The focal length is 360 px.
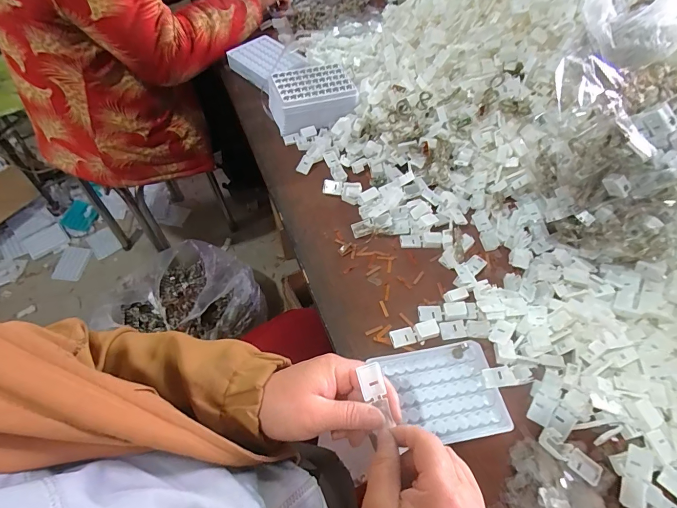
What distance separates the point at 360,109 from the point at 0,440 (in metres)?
0.584

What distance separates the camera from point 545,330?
39.6 cm

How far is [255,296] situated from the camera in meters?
1.083

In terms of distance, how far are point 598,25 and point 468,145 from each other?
21.0 cm

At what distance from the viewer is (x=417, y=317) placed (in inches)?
16.96

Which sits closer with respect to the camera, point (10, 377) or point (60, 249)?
point (10, 377)

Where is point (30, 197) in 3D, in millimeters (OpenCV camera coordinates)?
(-1241, -229, 1465)

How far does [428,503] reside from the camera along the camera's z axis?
219 millimetres

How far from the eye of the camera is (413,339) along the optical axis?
412mm

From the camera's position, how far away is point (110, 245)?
1.444 metres

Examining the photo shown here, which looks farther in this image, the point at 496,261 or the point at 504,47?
the point at 504,47

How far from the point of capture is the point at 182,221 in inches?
58.49

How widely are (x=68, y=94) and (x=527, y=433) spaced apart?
0.983 m

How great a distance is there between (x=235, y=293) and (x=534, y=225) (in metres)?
0.772

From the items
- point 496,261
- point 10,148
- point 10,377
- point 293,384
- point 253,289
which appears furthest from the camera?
point 10,148

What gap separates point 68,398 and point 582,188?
53.7cm

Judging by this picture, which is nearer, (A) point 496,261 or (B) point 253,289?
(A) point 496,261

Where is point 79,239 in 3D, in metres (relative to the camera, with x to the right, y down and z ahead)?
(-1.031, -0.059, 1.453)

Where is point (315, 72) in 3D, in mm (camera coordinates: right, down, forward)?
(-39, -313, 626)

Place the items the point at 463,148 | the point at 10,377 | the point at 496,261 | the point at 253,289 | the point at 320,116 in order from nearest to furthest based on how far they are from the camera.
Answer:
the point at 10,377
the point at 496,261
the point at 463,148
the point at 320,116
the point at 253,289

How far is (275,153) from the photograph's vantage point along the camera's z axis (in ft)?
1.957

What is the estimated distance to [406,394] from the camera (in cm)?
37.8

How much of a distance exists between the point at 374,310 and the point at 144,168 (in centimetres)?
73.8
